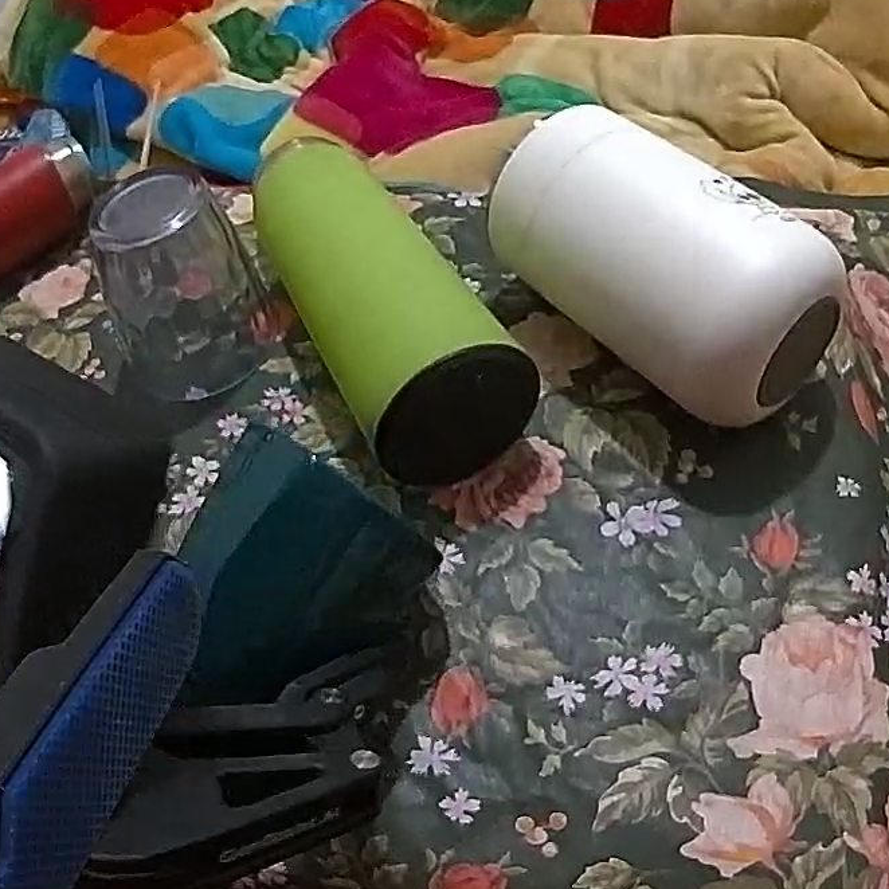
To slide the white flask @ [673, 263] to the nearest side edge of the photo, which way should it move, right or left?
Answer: right
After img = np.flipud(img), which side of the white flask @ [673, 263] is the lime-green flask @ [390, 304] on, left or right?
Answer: left
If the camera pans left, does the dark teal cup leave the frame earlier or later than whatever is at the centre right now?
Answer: later
